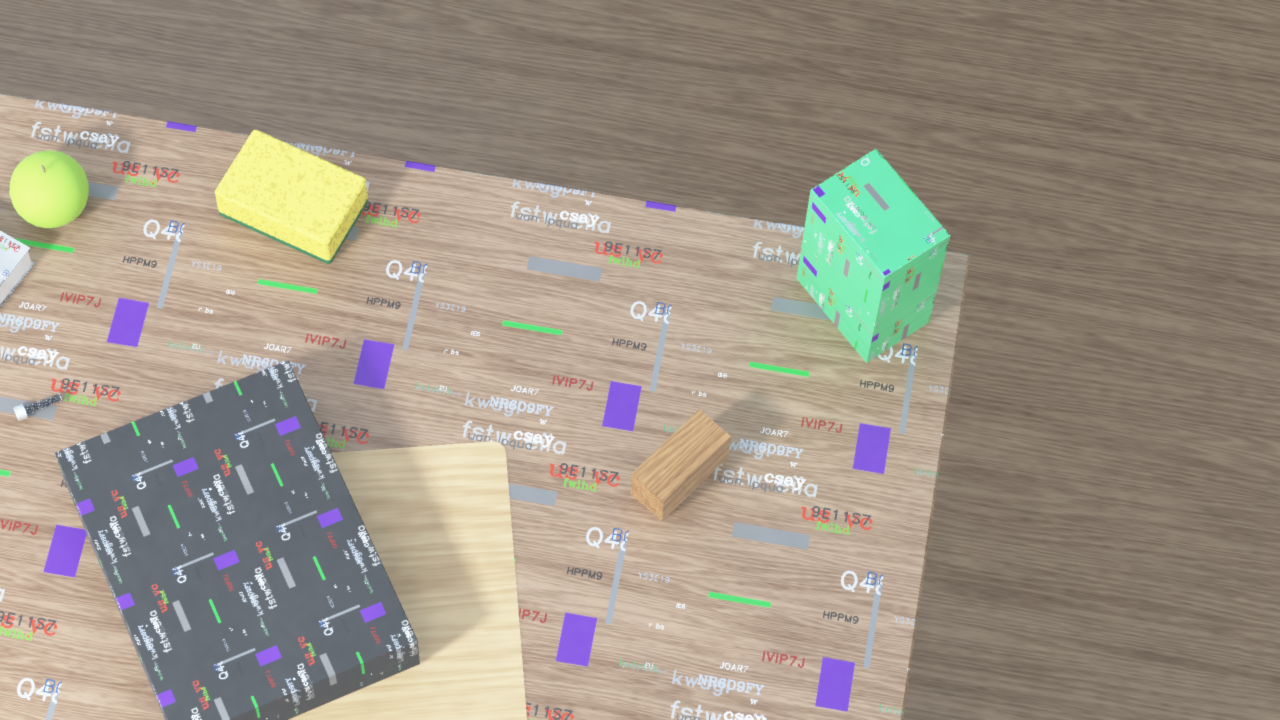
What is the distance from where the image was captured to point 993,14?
3.705 metres

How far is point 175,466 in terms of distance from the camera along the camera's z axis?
2510mm

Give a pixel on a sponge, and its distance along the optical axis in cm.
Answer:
(292,196), 263.5 cm

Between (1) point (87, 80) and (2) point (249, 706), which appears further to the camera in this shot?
(1) point (87, 80)

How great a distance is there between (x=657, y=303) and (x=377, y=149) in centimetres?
102.5

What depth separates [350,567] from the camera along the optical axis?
2477mm

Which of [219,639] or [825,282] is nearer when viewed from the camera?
[219,639]

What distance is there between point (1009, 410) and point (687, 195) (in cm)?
43.7

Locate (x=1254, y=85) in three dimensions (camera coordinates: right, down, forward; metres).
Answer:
(0.707, -0.316, 3.673)

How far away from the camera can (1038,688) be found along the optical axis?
3.345 m

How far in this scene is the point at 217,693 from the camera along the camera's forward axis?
2.429m

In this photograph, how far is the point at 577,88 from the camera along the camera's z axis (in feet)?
11.961

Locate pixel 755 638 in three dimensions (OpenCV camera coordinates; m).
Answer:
(0.091, 0.220, 2.519)

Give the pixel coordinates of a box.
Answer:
(871, 255)

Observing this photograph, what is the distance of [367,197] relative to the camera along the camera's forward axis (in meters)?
2.671

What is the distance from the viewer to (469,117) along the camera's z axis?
142.72 inches

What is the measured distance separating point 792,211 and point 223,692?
132.2cm

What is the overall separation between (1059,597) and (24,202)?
1.283m

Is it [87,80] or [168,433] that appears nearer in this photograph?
[168,433]
